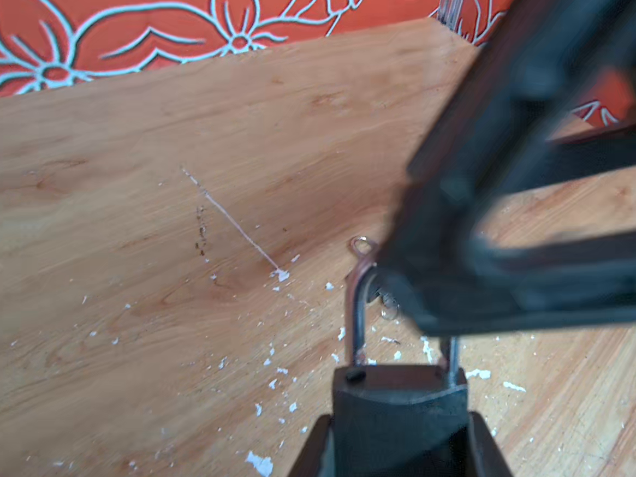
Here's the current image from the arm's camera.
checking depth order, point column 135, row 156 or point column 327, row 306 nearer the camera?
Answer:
point column 327, row 306
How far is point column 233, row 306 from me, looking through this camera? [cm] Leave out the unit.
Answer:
33.7
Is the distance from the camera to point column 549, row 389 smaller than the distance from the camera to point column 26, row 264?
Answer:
Yes
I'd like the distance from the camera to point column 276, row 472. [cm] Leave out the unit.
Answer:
26.3
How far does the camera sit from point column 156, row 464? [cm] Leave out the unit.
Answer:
27.1
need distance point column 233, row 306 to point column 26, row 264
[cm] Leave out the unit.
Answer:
17.0
